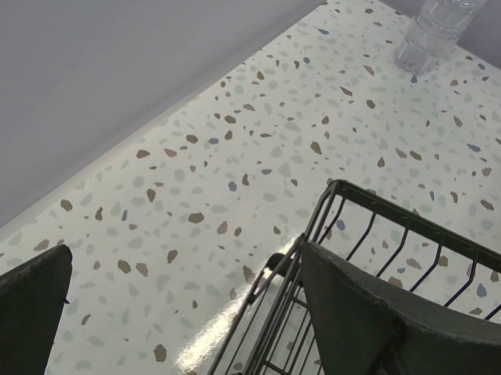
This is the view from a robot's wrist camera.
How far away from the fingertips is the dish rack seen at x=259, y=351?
about 4.4in
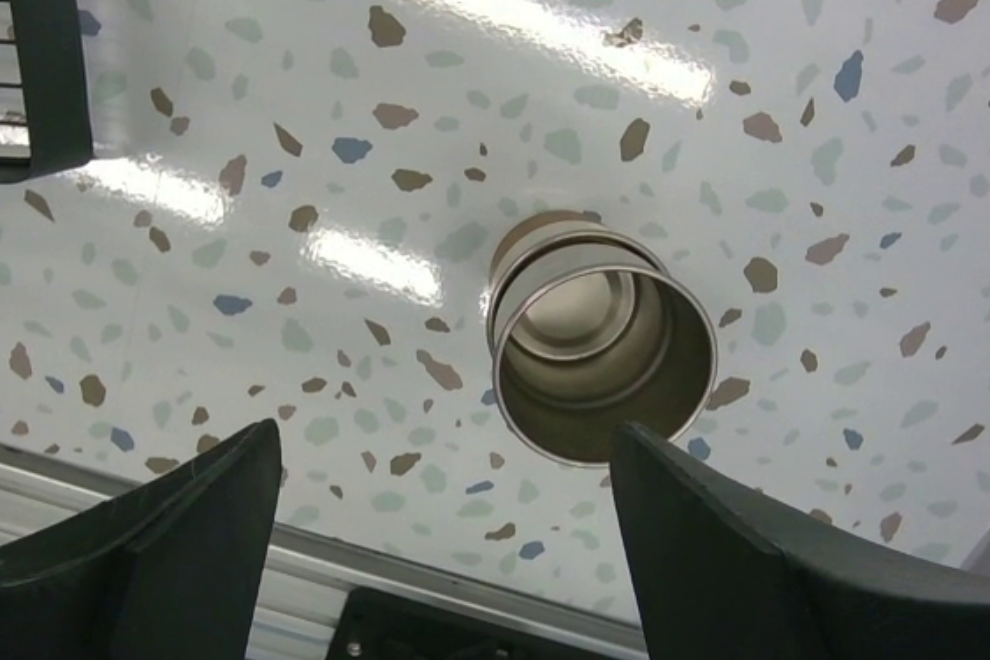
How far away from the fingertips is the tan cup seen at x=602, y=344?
about 7.1in
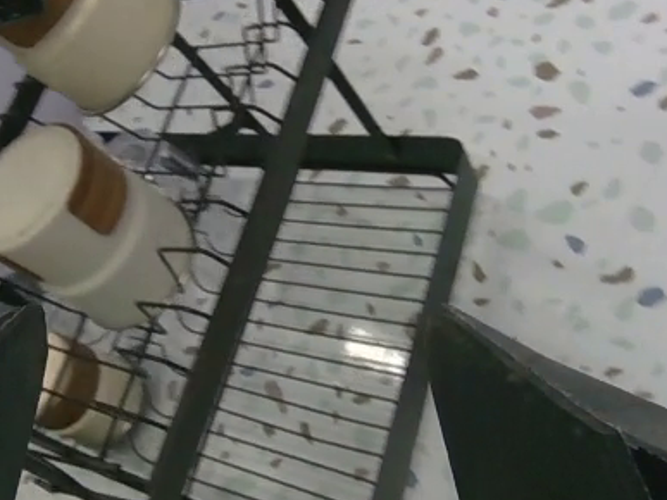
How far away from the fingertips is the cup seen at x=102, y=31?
about 7.2in
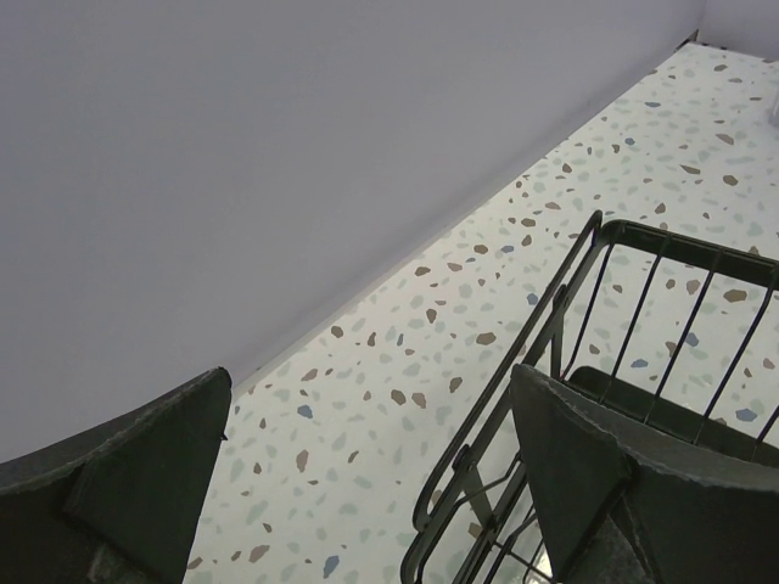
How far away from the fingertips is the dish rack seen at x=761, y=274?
about 7.7in
